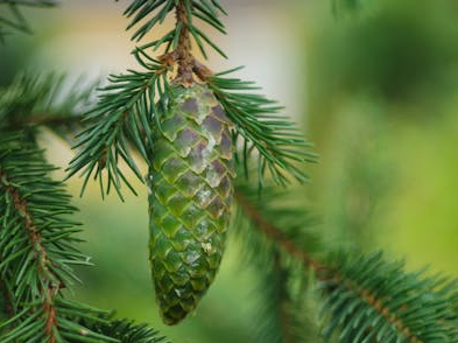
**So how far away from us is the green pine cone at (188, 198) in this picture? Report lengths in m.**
0.464 metres

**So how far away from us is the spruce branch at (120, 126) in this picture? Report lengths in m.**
0.465 metres

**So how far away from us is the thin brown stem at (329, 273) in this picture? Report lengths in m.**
0.596 metres

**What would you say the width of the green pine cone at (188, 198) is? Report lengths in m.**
0.034 metres

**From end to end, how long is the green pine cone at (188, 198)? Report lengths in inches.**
3.9 inches

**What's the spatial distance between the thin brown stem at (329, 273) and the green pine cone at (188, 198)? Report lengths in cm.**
15.8 centimetres

